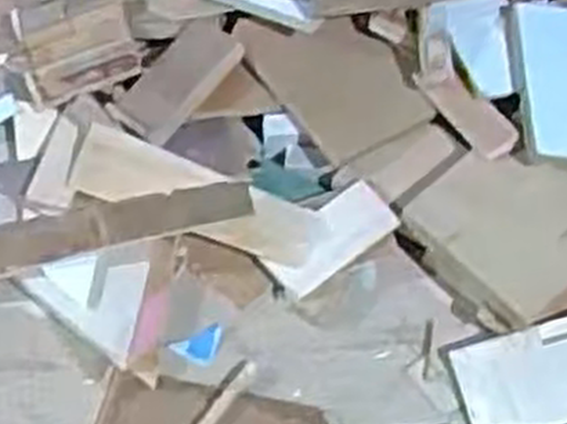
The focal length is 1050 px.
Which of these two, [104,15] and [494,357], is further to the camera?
[104,15]

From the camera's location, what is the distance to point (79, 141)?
2.315 feet

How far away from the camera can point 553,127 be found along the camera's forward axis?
718 millimetres

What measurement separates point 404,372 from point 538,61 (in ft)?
0.78

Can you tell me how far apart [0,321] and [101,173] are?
118mm

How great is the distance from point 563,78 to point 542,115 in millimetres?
33

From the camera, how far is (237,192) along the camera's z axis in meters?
0.69

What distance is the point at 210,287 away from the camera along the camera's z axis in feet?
2.35

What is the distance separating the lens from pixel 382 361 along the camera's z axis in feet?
2.31

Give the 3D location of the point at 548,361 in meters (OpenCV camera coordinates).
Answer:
(0.172, 0.097, 0.688)

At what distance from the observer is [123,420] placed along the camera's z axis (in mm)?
663

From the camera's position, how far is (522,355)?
68.7 cm

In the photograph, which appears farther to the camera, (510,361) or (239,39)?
(239,39)

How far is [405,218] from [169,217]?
157mm

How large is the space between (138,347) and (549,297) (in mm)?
270

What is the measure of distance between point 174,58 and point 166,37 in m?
0.04

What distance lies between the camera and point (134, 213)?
0.68 metres

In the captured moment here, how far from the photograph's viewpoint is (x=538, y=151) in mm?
715

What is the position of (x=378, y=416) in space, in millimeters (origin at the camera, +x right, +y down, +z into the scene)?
(61, 132, 683)

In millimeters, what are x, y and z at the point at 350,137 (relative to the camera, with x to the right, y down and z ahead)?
(48, -53, 748)
